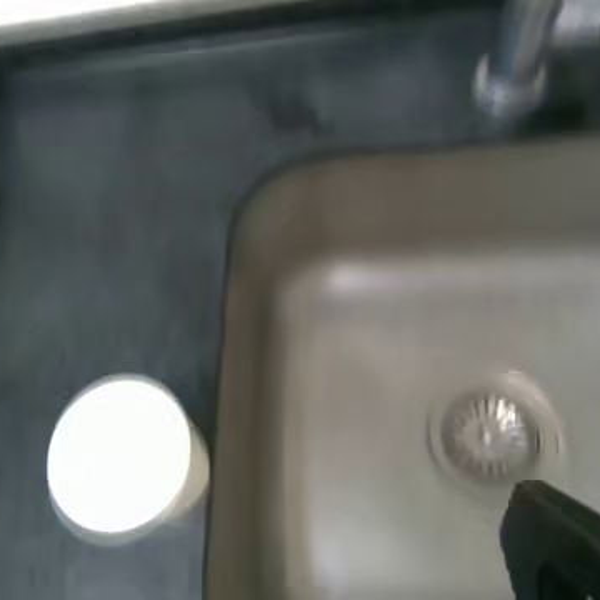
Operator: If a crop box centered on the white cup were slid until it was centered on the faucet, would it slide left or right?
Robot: right
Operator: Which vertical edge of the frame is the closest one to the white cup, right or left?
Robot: left
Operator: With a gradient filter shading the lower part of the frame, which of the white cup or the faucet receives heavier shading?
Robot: the white cup
